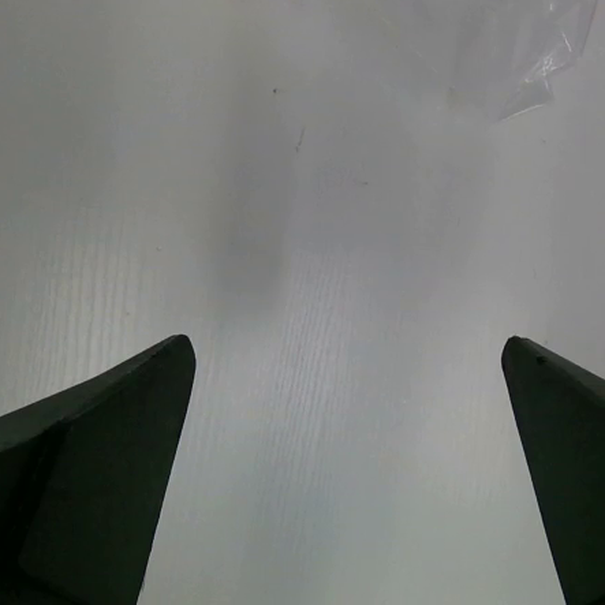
**Question:** Is the gap between the fingertips and the bag @ [522, 19] smaller than 51cm?
**Answer:** Yes.

